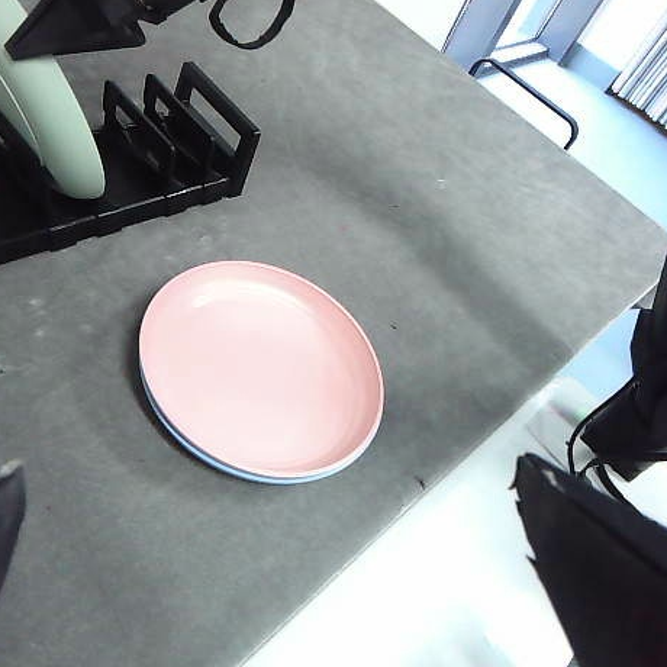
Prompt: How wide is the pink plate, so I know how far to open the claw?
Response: Approx. 20.1 cm.

